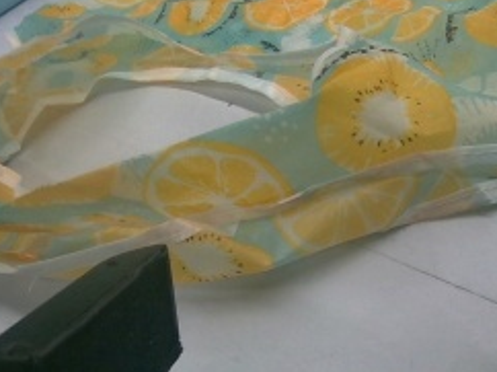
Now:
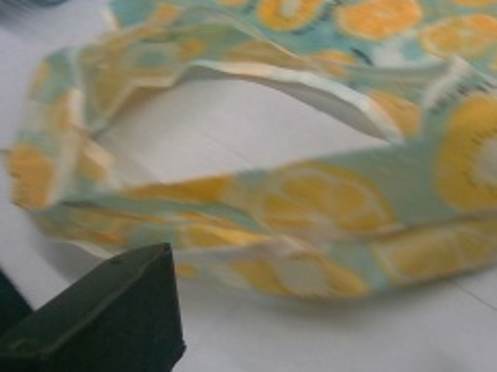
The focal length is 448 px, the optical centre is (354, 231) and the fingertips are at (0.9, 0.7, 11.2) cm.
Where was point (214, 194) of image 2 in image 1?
[107, 188]
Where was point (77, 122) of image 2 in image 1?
out of view
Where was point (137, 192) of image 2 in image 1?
[27, 197]
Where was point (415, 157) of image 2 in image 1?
[297, 121]
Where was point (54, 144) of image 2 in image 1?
out of view
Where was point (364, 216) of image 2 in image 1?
[259, 190]
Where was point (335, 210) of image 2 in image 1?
[231, 188]
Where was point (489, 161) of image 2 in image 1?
[373, 117]
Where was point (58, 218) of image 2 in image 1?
out of view
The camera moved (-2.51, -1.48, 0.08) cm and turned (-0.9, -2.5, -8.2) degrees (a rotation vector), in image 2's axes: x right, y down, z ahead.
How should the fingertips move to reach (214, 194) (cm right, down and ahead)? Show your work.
In image 1: (107, 188)
Lens distortion: small
Corrected for the turn = (107, 188) rotated by (0.9, 2.5, 8.2) degrees = (140, 149)
Disparity in x = 140 - 214 = -74 px
Pixels from centre = 140 - 354 = -214 px
Depth = (focal length * move right - pixels from centre * move ahead) / disparity = (448 * (-2.51) - (-214) * 0.08) / (-74) = (-1124.48 - (-17.12)) / (-74) = -1107.36 / (-74) = 15.0 cm
Right of the camera = (x - centre x) * depth / focal length = (214 - 354) * 15.0 / 448 = -4.7 cm
Down from the camera = (y - centre y) * depth / focal length = (194 - 231) * 15.0 / 448 = -1.2 cm
From the fingertips = (right, down, depth) - fingertips = (-4.7, -1.2, 15.0) - (0.9, 0.7, 11.2) = (-5.6, -1.9, 3.8) cm
Would closing now pinch that exact spot? no
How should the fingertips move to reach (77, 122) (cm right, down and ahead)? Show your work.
In image 1: out of view, so can't triangulate
Depth by eye ~ 21.0 cm
Right of the camera = (x - centre x) * depth / focal length = (77 - 354) * 21.0 / 448 = -13.0 cm
Down from the camera = (y - centre y) * depth / focal length = (122 - 231) * 21.0 / 448 = -5.1 cm
From the fingertips = (right, down, depth) - fingertips = (-13.0, -5.1, 21.0) - (0.9, 0.7, 11.2) = (-13.9, -5.8, 9.8) cm
Would closing now pinch that exact spot? no
